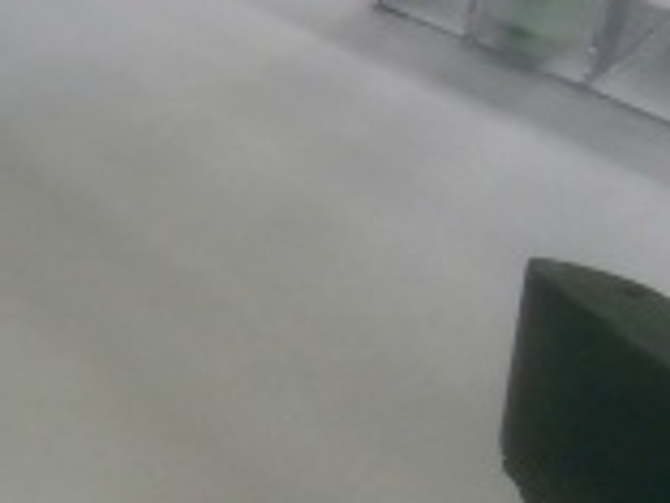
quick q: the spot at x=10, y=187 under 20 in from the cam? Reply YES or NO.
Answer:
YES
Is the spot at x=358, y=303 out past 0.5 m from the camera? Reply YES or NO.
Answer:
NO
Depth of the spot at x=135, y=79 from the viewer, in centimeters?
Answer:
approx. 30.9 cm
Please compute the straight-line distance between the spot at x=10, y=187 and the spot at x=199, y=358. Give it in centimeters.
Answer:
approx. 8.9 cm
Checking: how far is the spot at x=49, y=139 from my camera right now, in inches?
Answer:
approx. 11.2 in
